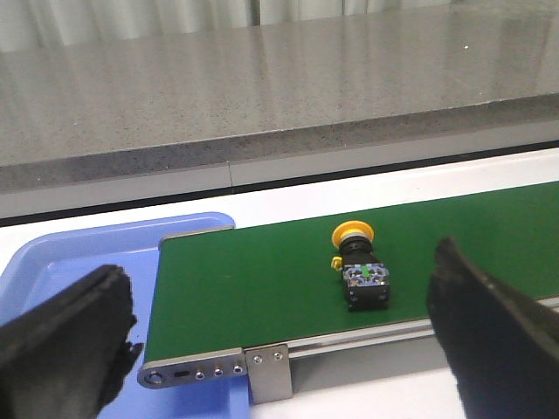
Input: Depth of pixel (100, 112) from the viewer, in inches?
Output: 25.5 inches
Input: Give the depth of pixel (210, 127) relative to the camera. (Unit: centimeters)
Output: 58.5 centimeters
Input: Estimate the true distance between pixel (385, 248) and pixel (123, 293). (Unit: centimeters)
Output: 32.9 centimeters
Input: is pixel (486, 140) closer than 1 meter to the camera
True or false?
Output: true
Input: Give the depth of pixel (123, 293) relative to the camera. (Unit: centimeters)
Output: 10.6 centimeters
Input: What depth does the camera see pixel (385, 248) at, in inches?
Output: 15.9 inches
